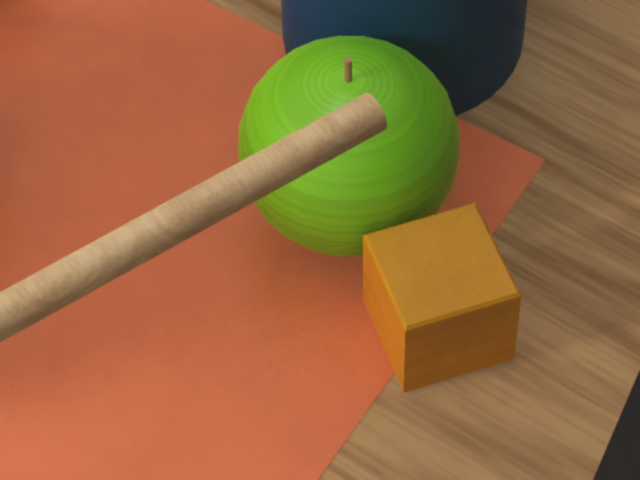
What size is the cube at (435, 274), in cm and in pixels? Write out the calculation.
True size ≈ 5.4 cm
Opposite edges: (418, 219), (465, 373)
Size in pixels = √((465 - 418)² + (373 - 219)²) = 161 px
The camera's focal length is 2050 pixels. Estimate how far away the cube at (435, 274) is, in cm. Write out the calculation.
Depth = focal length · true size / size in pixels = 2050 · 5.4 / 161 = 68.8 cm
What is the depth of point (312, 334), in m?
0.69
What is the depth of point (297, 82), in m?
0.67
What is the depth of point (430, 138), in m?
0.66
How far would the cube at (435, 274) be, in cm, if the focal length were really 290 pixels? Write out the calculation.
Depth = focal length · true size / size in pixels = 290 · 5.4 / 161 = 9.7 cm
